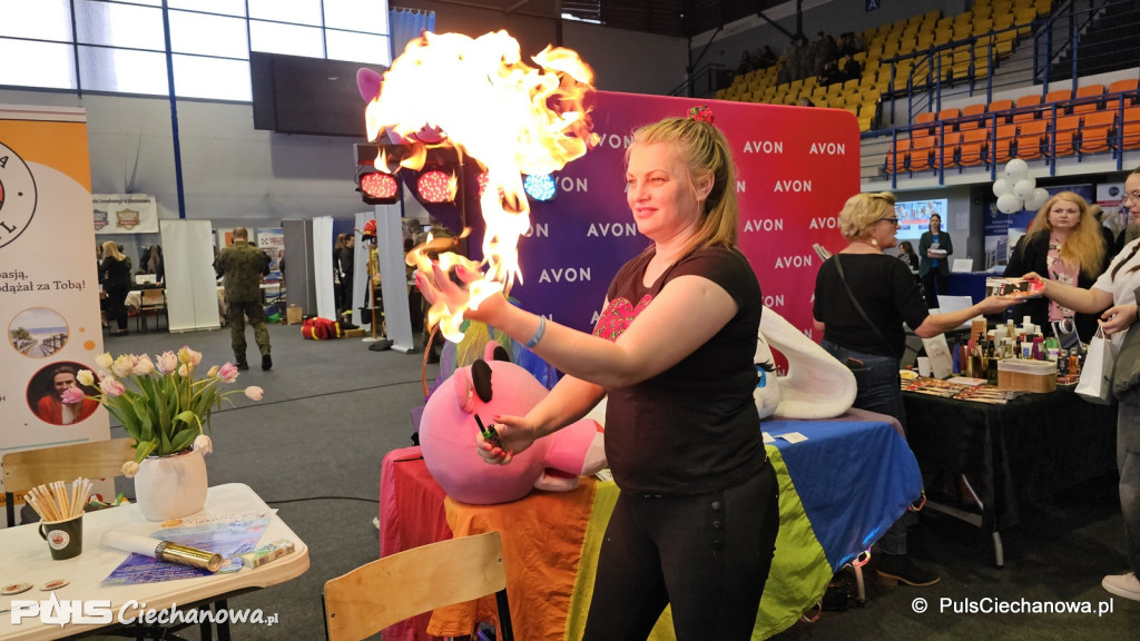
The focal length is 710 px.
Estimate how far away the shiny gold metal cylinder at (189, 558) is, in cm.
173.2
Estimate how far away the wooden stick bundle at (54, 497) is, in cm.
181.2
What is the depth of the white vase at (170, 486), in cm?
202.5
